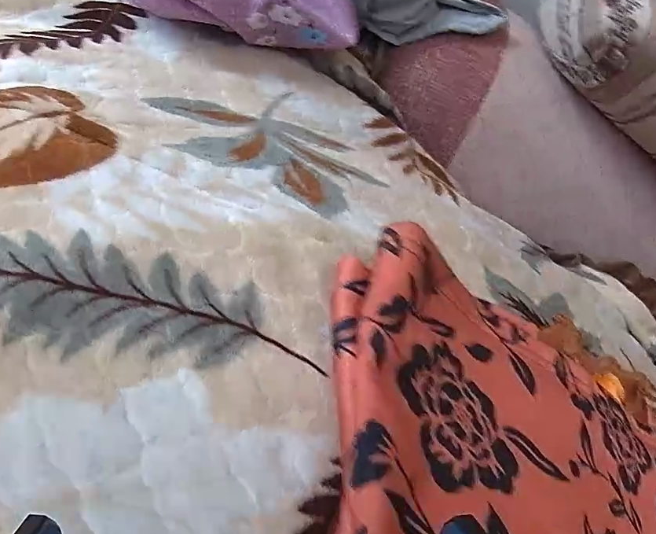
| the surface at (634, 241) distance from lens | 49.5 centimetres. |
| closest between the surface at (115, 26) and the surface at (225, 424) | The surface at (225, 424). |
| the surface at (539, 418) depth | 24.2 centimetres. |
